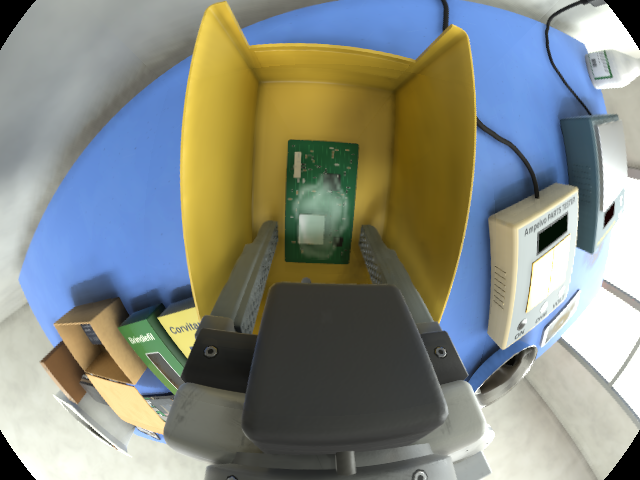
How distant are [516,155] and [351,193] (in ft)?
0.65

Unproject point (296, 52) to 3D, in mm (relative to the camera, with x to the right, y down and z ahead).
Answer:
(-14, -112, 101)

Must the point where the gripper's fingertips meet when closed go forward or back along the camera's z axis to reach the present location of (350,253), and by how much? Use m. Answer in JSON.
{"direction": "forward", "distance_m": 0.019}

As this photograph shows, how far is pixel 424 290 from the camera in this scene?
0.372 feet

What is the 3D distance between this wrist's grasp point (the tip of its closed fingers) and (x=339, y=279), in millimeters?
51

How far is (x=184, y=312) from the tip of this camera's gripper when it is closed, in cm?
14.5

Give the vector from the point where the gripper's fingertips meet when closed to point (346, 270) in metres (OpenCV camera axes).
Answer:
(0.024, 0.032, 0.024)

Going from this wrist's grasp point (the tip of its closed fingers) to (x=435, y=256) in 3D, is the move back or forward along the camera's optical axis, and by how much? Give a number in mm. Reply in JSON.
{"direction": "back", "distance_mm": 64}

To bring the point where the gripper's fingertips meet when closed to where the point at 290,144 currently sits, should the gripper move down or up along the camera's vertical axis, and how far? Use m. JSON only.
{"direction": "up", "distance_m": 0.067}

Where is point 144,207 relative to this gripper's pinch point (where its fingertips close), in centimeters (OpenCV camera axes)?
(-17.2, -2.6, 0.3)

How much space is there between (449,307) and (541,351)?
39.6cm

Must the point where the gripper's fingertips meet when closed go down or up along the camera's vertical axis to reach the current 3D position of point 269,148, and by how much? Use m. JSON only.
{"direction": "up", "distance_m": 0.065}

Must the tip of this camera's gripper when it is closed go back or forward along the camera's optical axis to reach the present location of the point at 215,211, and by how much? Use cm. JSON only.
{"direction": "back", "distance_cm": 6.2}

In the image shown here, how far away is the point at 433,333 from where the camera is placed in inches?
2.46

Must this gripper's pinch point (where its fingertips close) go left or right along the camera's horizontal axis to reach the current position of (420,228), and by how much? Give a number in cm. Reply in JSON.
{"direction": "right", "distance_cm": 5.9}

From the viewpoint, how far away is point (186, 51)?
14.7 cm

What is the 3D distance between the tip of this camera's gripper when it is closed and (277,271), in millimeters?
54

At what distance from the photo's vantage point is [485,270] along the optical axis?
20.3 centimetres

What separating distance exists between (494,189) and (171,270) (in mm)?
339

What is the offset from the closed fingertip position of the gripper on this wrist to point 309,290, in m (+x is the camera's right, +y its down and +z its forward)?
(-0.002, 0.017, -0.121)
